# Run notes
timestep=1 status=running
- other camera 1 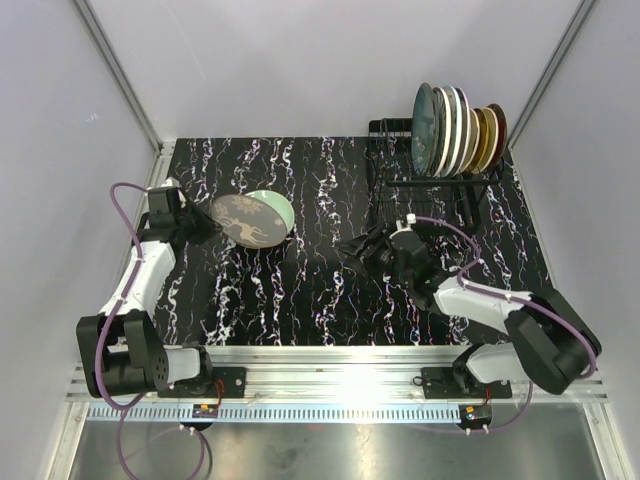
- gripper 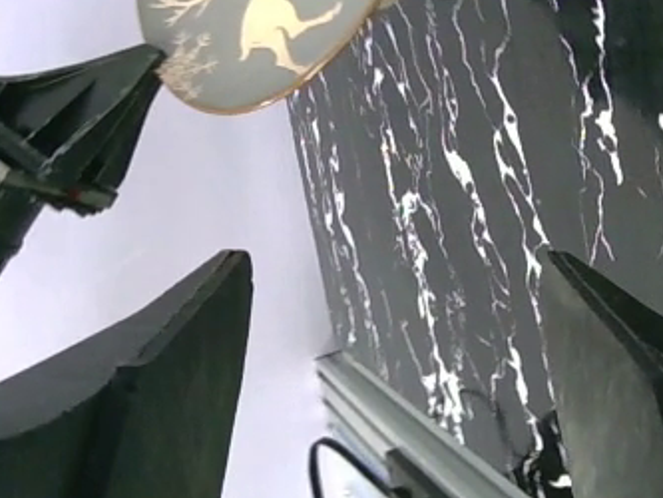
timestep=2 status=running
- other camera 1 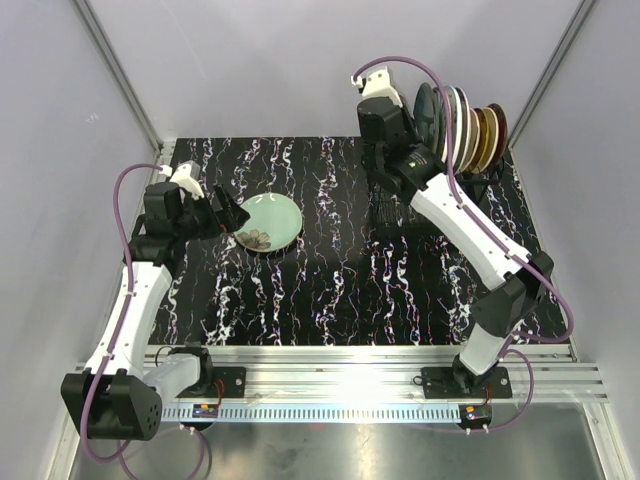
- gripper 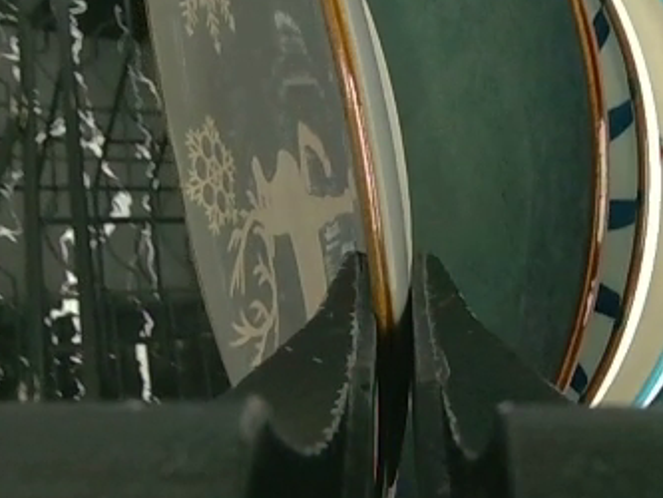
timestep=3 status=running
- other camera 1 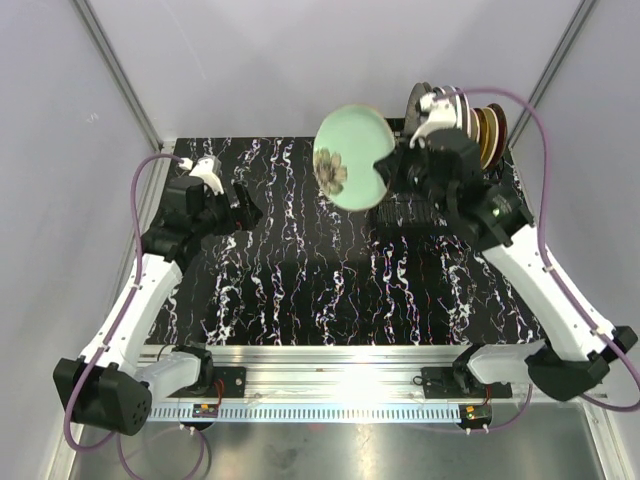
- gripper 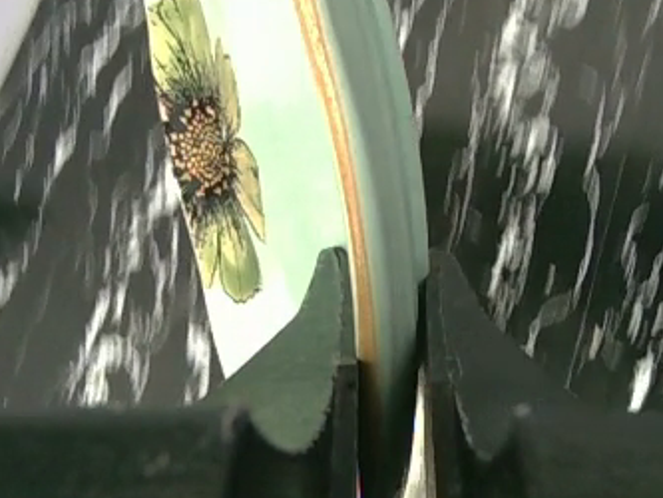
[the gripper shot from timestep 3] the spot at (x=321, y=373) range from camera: 9.0 cm.
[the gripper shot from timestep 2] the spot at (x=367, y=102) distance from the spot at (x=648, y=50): 10.6 cm.
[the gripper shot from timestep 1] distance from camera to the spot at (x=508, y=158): 34.2 cm.
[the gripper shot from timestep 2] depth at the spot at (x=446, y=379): 8.8 cm.
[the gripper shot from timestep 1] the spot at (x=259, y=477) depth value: 83.0 cm.
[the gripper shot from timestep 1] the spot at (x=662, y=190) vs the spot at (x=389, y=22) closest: The spot at (x=662, y=190).
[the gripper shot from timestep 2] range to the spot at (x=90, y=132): 54.2 cm.
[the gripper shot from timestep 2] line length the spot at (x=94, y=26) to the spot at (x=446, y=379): 54.4 cm.
